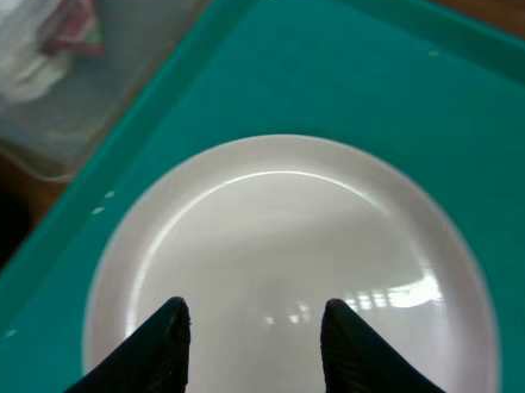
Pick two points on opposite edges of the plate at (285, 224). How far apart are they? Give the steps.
Real size ≈ 19.0 cm
Edges: (99, 264), (476, 264)
Apparent size = 476 − 99 = 377 px
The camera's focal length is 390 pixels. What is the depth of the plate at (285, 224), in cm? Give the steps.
Distance from the camera = focal length × real size / apparent size = 390 × 19.0 / 377 = 19.7 cm
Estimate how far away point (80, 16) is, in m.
0.168
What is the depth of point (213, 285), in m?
0.205
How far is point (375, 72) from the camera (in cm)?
22.4
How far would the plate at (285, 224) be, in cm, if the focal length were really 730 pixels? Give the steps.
Distance from the camera = focal length × real size / apparent size = 730 × 19.0 / 377 = 36.8 cm
